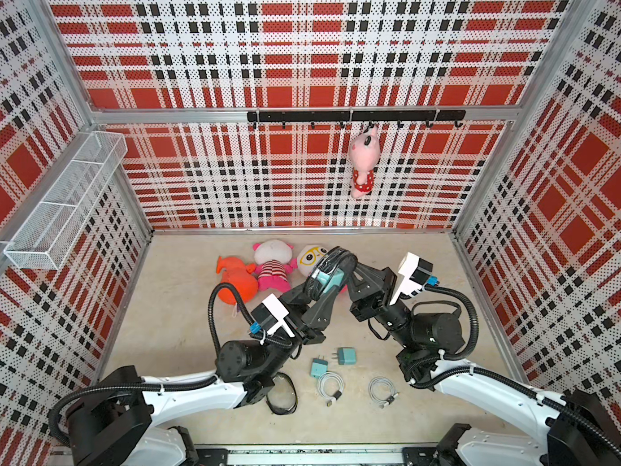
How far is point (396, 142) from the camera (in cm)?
101.4
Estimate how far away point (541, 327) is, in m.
0.874
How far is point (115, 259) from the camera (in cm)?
106.8
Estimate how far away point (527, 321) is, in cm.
92.9
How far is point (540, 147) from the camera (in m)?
0.872
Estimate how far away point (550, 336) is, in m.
0.850
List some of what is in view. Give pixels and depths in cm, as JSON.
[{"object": "white wire mesh basket", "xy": [78, 185], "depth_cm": 81.4}, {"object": "black hook rail", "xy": [304, 115], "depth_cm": 90.3}, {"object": "pink hanging plush toy", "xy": [365, 146], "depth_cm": 91.3}]
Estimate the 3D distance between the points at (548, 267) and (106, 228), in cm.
126.0
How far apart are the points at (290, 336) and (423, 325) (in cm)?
21.9
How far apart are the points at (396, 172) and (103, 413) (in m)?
1.028
